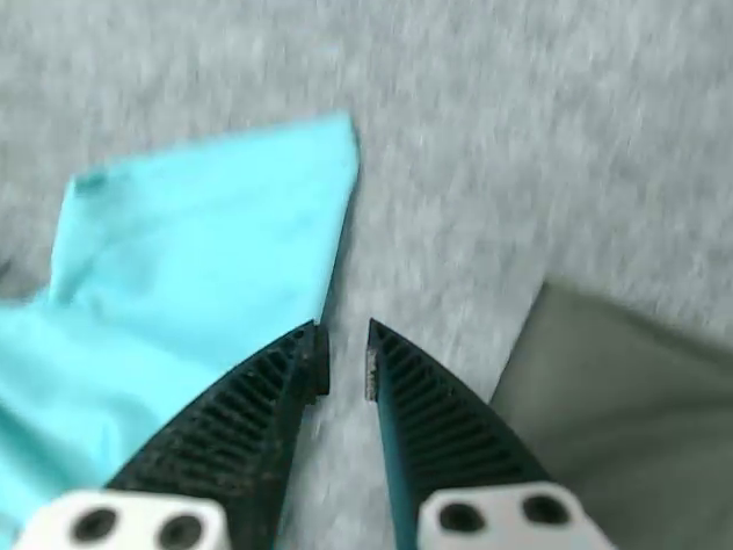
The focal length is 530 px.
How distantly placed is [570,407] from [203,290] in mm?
146

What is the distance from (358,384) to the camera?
0.693 ft

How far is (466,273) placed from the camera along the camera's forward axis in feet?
0.68

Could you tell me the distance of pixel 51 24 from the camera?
180mm

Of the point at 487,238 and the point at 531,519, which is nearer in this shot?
the point at 531,519

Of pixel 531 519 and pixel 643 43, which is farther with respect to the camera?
pixel 643 43

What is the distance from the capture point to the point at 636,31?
0.19 meters

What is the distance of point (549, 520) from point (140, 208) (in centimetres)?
17.0

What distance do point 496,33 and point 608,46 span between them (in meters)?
0.04

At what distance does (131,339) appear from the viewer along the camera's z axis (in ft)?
0.66

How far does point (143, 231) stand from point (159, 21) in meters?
0.07

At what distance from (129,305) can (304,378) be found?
111 millimetres

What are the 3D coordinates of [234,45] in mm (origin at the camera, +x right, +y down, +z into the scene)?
(-47, -81, 185)

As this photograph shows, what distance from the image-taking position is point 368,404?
21.3 cm

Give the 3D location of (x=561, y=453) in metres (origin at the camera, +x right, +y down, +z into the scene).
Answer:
(0.074, 0.068, 0.204)

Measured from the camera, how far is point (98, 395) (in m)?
0.20

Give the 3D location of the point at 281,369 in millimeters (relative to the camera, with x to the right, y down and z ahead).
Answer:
(-19, 21, 116)

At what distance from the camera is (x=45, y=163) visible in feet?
0.62

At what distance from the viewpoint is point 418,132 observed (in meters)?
0.19

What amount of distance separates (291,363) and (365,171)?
10.1 centimetres
